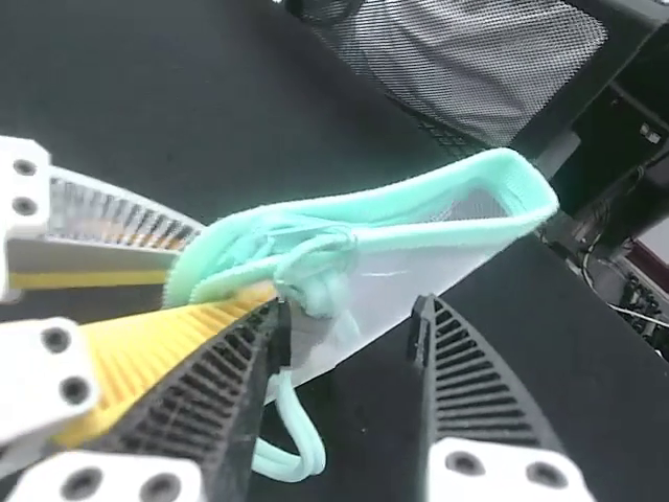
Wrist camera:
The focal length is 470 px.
What's the camera's distance to point (247, 106)? A rough figure will do. Tell me briefly.
That's 460 millimeters.
point (401, 465) vs point (252, 368), which is further away
Tell me briefly.
Probably point (401, 465).
Is point (236, 143) nearer to the camera than point (343, 99), or the other way round? Tell me briefly.
point (236, 143)
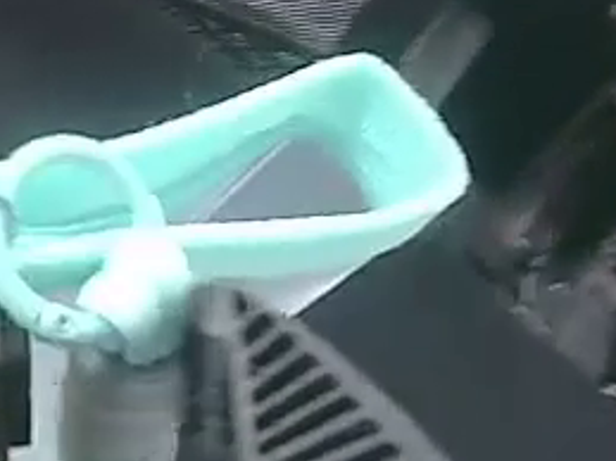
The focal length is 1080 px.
What's the camera's distance to point (136, 115)? A rough figure will do. Tell me briefly.
That's 477 millimeters.
point (10, 426) vs point (548, 238), which is further away
Tell me briefly.
Probably point (548, 238).
Is point (82, 155) nearer to the camera than point (51, 51), or the other way round? Tell me briefly.
point (82, 155)
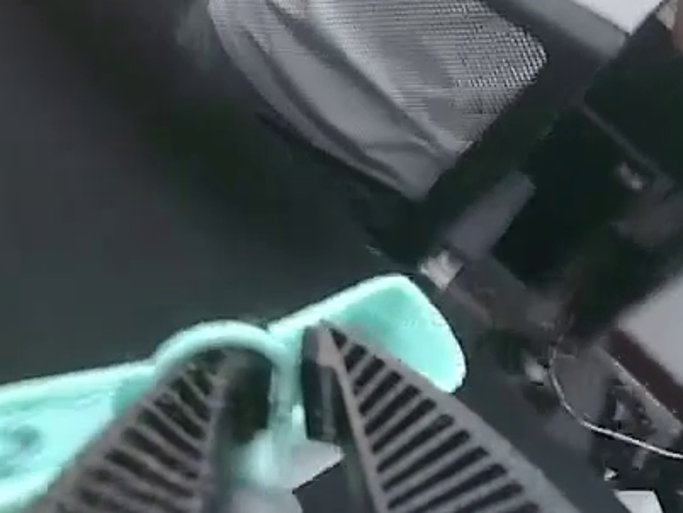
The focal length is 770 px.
What's the camera's distance to point (612, 493)? A rough figure will do. Tell me briefly.
That's 476 millimeters.
point (152, 67) vs point (323, 435), which is further away
Tell me briefly.
Probably point (152, 67).
Is point (581, 289) nearer to the camera than point (116, 175), or the other way round? Tell me briefly.
point (116, 175)
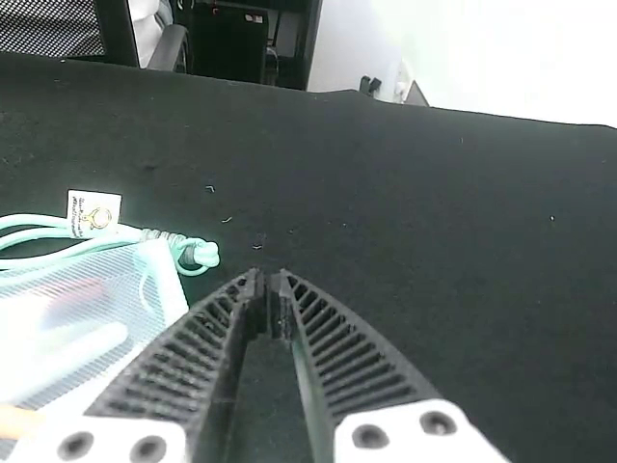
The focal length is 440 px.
What's the camera's distance to point (192, 134)? A rough figure will do. Tell me briefly.
That's 367 millimeters.
point (315, 345) vs point (337, 92), which is further away
Tell me briefly.
Probably point (337, 92).
Is point (378, 423) nearer to the camera than point (515, 428), or the other way round? Tell me briefly.
point (378, 423)
